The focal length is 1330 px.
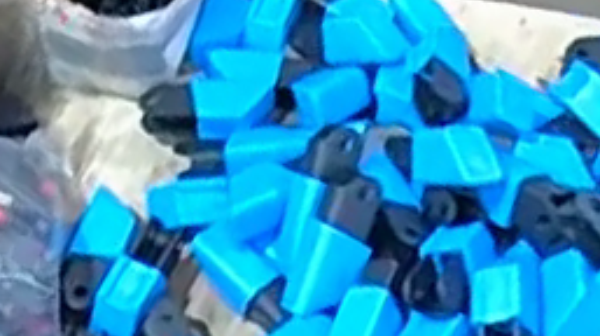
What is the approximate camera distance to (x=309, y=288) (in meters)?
0.748

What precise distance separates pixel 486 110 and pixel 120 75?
0.244m

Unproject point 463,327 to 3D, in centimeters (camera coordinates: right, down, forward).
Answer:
(8.7, 8.5, 71.7)

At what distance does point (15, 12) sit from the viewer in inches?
37.61

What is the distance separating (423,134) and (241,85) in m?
0.151

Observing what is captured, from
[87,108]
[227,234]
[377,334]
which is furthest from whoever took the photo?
[87,108]

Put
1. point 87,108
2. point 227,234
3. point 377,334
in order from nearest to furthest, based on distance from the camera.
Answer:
point 377,334 → point 227,234 → point 87,108

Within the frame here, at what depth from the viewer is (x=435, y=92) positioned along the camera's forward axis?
823mm

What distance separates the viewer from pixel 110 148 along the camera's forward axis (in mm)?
871

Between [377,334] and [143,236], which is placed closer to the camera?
[377,334]

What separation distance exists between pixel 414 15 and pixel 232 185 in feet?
0.661

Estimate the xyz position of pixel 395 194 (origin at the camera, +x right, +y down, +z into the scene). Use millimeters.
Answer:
(55, 15, 772)

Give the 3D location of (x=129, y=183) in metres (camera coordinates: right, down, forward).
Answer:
(-0.111, 0.010, 0.862)

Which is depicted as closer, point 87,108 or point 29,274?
point 29,274

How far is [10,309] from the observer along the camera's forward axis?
2.440 feet

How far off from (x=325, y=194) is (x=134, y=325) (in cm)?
13.6

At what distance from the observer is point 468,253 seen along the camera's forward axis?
74.1 cm

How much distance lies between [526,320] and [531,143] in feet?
0.453

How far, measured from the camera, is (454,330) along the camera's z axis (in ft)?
2.357

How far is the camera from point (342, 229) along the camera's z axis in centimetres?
74.9

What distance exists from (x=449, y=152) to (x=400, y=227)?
5.1 centimetres

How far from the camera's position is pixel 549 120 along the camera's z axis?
841 millimetres
